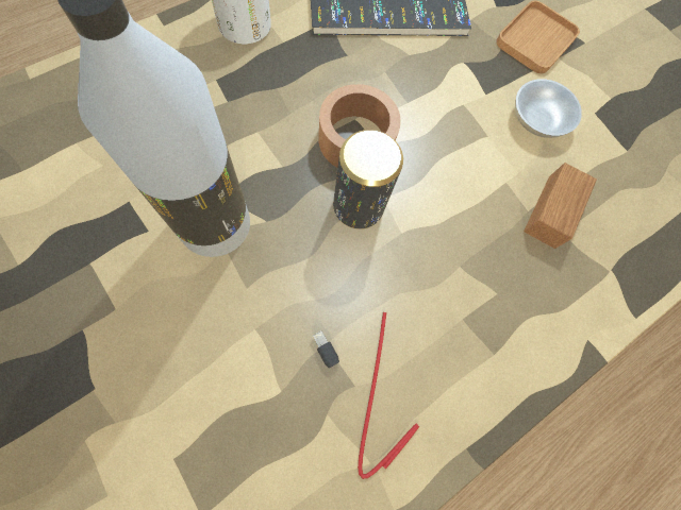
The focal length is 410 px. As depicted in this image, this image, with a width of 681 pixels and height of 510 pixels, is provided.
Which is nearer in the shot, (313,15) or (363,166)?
(363,166)

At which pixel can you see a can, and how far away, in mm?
(366, 177), 409 mm

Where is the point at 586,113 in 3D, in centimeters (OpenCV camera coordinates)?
(36.4, -21.0, 60.9)

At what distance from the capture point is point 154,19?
605 millimetres

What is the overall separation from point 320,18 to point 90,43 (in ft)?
1.509

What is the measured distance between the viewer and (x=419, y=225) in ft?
1.743

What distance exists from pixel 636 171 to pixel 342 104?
1.398ft

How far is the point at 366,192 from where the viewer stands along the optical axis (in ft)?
1.397

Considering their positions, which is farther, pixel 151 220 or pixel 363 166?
pixel 151 220

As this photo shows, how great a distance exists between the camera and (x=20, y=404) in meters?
0.432

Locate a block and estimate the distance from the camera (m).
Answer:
(560, 206), 0.511 m

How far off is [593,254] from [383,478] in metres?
0.383

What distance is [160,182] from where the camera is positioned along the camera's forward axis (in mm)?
321

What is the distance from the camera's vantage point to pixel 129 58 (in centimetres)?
24.2

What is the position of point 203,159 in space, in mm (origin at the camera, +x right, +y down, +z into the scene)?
(-107, -75, 323)

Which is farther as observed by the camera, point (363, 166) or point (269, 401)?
point (269, 401)

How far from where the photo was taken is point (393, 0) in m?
0.634

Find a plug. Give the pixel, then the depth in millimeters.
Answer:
(326,350), 459 millimeters

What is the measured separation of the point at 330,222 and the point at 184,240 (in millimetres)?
175

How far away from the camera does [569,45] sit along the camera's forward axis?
2.103 feet

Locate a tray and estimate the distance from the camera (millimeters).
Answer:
(537, 36), 646 millimeters
